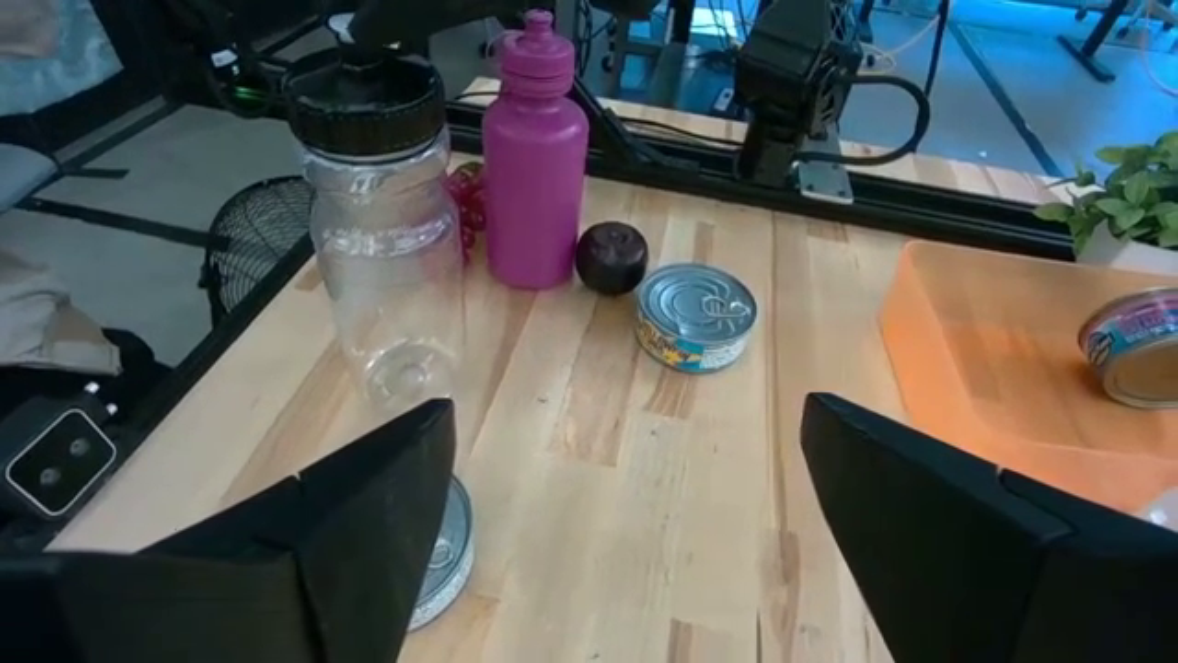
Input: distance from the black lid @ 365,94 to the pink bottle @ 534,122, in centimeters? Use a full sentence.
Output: In the real scene, the black lid @ 365,94 and the pink bottle @ 534,122 are separated by 15.6 cm, point to point.
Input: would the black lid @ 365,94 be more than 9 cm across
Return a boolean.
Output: False
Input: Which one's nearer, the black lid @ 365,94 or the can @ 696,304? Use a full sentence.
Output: The black lid @ 365,94 and the can @ 696,304 differ in depth, and the closer of them is the black lid.
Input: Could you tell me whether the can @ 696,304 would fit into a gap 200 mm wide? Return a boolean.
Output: True
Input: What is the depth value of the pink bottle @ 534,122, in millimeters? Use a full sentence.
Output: From the lens, the pink bottle @ 534,122 is about 386 mm away.
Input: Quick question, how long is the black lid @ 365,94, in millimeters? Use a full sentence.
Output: The longest measurement of the black lid @ 365,94 is around 62 mm.
